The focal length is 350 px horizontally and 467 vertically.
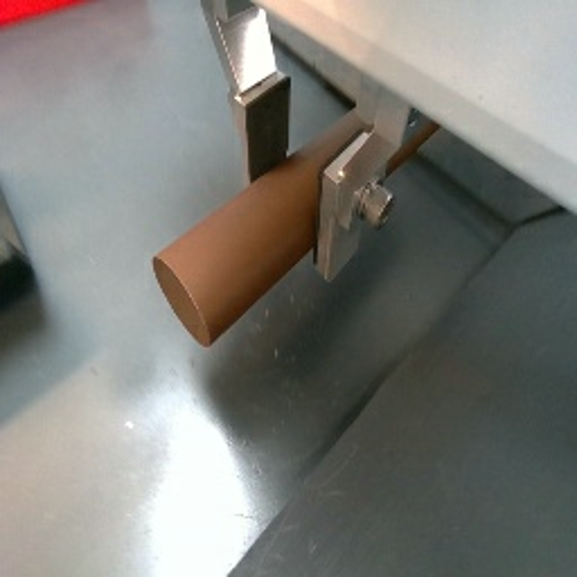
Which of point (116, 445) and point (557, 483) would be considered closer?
point (557, 483)

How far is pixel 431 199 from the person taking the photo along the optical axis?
0.682ft

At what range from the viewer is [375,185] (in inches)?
4.52

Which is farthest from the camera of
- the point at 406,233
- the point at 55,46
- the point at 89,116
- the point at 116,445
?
the point at 55,46

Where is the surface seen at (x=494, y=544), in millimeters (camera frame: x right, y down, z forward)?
(50, 45, 81)

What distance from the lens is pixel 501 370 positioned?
11.9cm

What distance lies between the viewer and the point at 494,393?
0.113 meters

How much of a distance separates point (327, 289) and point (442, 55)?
0.380ft

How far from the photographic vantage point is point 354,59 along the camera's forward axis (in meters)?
0.079

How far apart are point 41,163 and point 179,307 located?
158 mm

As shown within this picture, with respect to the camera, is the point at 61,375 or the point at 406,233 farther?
the point at 406,233

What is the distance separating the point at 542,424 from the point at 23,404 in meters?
0.187

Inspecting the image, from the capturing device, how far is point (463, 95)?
0.214ft

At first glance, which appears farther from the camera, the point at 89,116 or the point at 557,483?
the point at 89,116

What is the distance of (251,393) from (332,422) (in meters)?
0.035

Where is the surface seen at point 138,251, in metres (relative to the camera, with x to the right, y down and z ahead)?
(-0.075, -0.015, 0.184)

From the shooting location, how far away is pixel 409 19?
0.220 feet

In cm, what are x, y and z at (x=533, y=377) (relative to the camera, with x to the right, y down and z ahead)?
(7.9, 2.1, 11.0)

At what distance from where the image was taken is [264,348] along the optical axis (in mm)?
160

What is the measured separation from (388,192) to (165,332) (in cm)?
10.8

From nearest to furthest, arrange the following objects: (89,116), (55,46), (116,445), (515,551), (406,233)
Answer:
(515,551)
(116,445)
(406,233)
(89,116)
(55,46)

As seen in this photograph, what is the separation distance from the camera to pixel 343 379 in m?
0.154

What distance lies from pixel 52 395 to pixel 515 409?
0.565 ft
